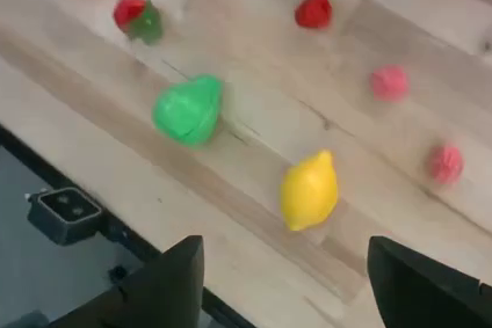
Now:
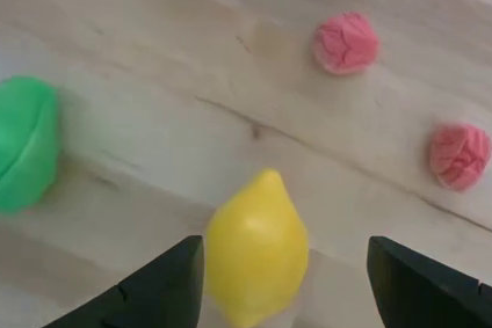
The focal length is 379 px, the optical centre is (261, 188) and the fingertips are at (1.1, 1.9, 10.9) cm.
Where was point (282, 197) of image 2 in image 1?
[329, 167]
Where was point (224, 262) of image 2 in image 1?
[289, 195]
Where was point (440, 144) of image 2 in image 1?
[434, 154]
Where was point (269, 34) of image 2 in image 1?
[346, 68]
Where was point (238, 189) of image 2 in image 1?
[305, 158]
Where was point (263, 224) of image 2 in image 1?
[315, 179]
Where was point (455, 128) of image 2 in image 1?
[442, 146]
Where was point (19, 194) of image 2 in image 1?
[198, 138]
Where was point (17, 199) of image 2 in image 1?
[197, 141]
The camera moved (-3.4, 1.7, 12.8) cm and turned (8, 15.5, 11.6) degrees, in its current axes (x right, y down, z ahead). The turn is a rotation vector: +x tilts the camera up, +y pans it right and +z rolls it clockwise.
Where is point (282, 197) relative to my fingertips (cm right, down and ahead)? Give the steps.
Same point in image 1: (329, 167)
Lens distortion: small
Without the rotation = (329, 167) rotated by (-8, -15.5, -11.6) degrees = (226, 217)
Disparity in x = 226 - 282 = -56 px
Pixels from centre = 226 - 261 = -35 px
Depth = (focal length * move right - pixels from centre * move ahead) / disparity = (379 * (-3.4) - (-35) * 12.8) / (-56) = (-1288.6 - (-448)) / (-56) = -840.6 / (-56) = 15.0 cm
Right of the camera = (x - centre x) * depth / focal length = (282 - 261) * 15.0 / 379 = 0.8 cm
Down from the camera = (y - centre y) * depth / focal length = (197 - 188) * 15.0 / 379 = 0.4 cm
From the fingertips = (right, down, depth) - fingertips = (0.8, 0.4, 15.0) - (1.1, 1.9, 10.9) = (-0.3, -1.5, 4.1) cm
Between the fingers? no
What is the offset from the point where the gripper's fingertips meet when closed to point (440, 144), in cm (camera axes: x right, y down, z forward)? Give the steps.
Same point in image 1: (434, 154)
Lens distortion: small
Without the rotation = (434, 154) rotated by (-8, -15.5, -11.6) degrees = (317, 186)
Disparity in x = 317 - 440 = -123 px
Pixels from centre = 317 - 261 = 56 px
Depth = (focal length * move right - pixels from centre * move ahead) / disparity = (379 * (-3.4) - 56 * 12.8) / (-123) = (-1288.6 - 716.8) / (-123) = -2005.4 / (-123) = 16.3 cm
Right of the camera = (x - centre x) * depth / focal length = (440 - 261) * 16.3 / 379 = 7.7 cm
Down from the camera = (y - centre y) * depth / focal length = (144 - 188) * 16.3 / 379 = -1.9 cm
From the fingertips = (right, down, depth) - fingertips = (7.7, -1.9, 16.3) - (1.1, 1.9, 10.9) = (6.6, -3.8, 5.4) cm
Between the fingers? no
